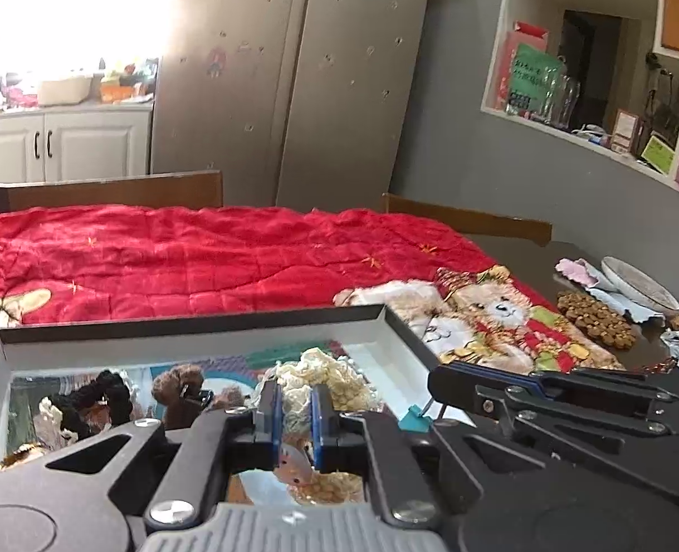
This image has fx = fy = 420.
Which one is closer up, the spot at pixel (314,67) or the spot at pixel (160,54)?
The spot at pixel (160,54) is the nearer one.
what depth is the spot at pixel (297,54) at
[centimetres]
About 124 centimetres from the camera.
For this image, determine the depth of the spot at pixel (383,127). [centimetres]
I'd estimate 151 centimetres.
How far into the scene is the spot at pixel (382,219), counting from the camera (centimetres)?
Roughly 67 centimetres from the viewpoint.
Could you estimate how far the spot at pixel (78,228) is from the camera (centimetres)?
Roughly 43 centimetres from the viewpoint.
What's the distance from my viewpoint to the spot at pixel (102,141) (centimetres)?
140 centimetres from the camera.
